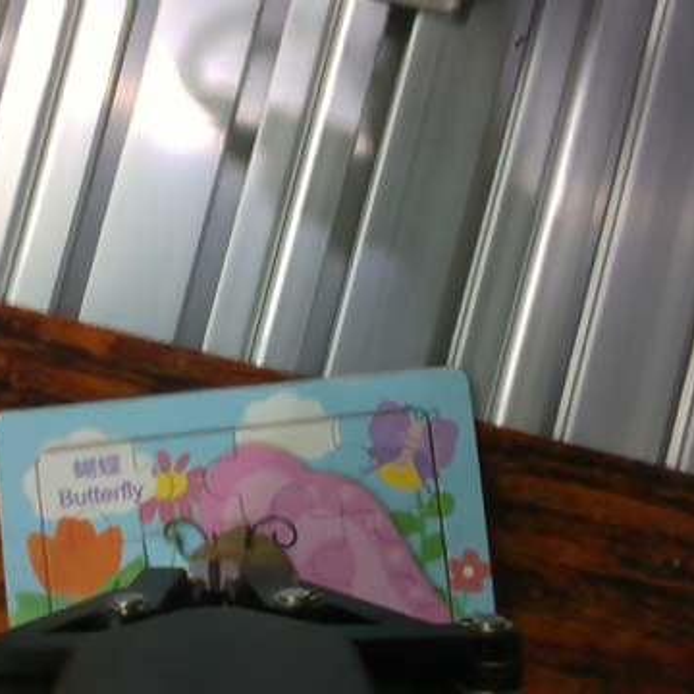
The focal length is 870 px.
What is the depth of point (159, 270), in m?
0.28
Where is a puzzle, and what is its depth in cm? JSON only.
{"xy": [311, 465], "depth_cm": 26.9}
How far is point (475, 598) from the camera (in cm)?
27.2
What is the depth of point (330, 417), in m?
0.27
